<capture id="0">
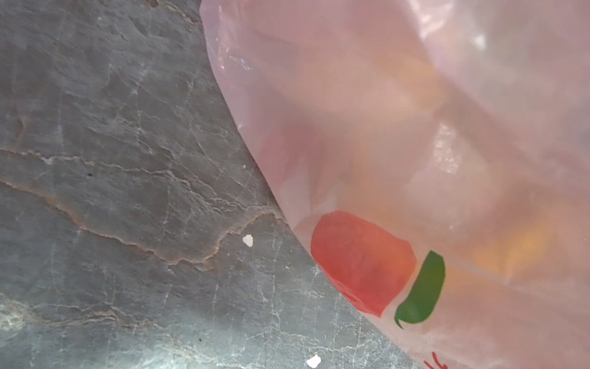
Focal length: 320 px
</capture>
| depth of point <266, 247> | 18.0 centimeters |
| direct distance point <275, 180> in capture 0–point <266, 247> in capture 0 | 3.6 centimeters |
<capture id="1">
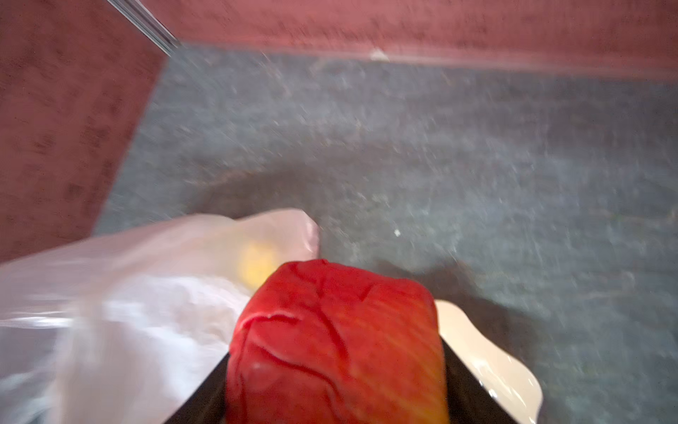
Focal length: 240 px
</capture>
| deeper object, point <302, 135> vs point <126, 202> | Point <126, 202> |
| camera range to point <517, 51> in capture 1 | 37.0 centimeters |
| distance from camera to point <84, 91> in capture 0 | 15.6 centimeters |
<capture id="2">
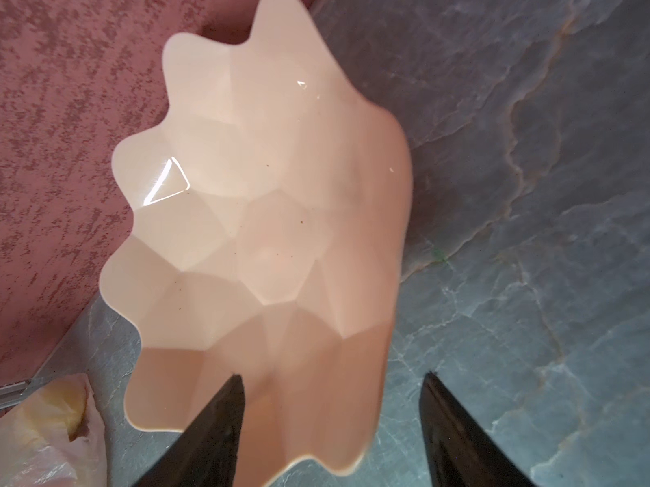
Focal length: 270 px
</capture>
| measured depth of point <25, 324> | 44.5 centimeters |
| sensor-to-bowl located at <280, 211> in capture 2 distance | 20.8 centimeters |
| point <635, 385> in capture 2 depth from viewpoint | 10.6 centimeters |
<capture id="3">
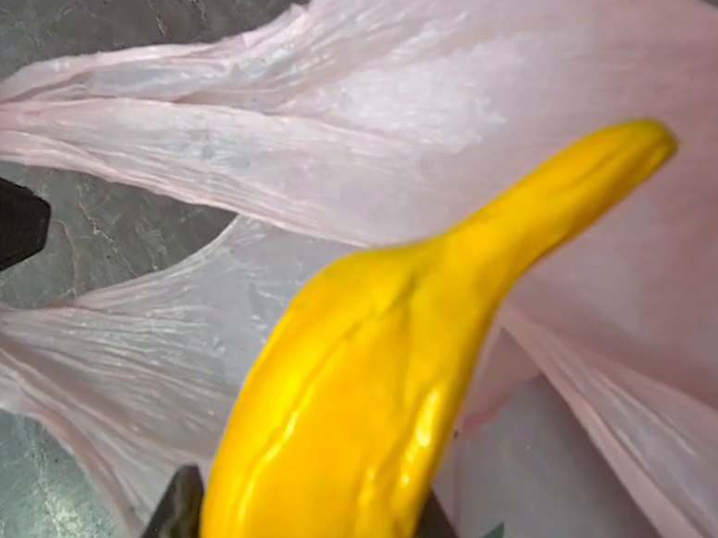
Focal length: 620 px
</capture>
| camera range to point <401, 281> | 8.9 centimeters |
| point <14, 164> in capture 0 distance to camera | 14.4 centimeters |
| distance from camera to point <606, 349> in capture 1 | 27.7 centimeters |
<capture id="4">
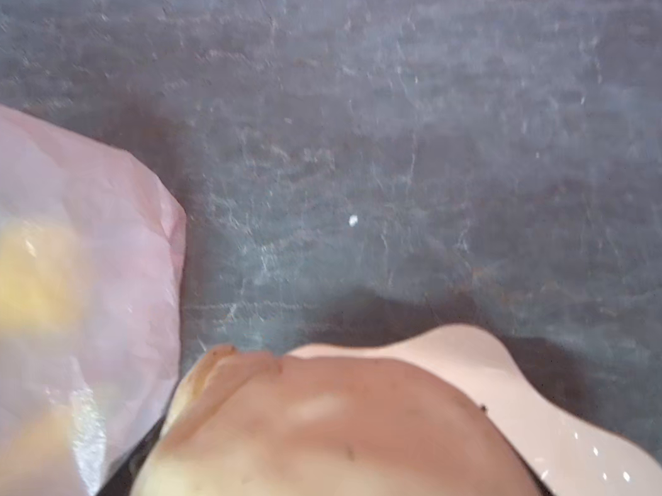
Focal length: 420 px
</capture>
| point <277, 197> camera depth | 32.5 centimeters |
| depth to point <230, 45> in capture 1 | 54.6 centimeters |
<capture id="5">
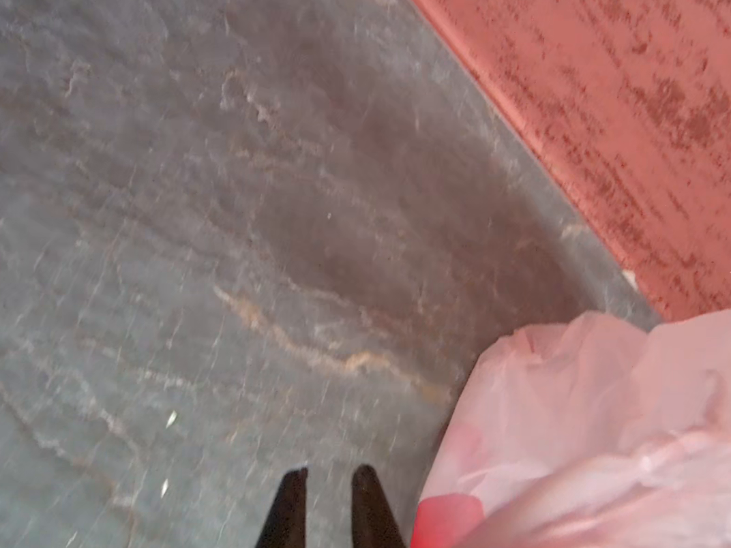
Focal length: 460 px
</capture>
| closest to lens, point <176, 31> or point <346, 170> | Point <176, 31> |
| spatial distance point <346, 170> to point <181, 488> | 20.9 centimeters |
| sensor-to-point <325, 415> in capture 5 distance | 28.2 centimeters |
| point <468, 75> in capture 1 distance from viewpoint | 38.7 centimeters |
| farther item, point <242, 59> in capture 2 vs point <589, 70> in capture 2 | Point <242, 59> in capture 2 |
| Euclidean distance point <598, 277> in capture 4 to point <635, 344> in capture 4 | 4.3 centimeters |
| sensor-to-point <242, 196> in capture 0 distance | 17.8 centimeters |
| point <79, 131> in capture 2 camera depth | 22.8 centimeters |
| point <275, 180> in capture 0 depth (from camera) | 18.4 centimeters |
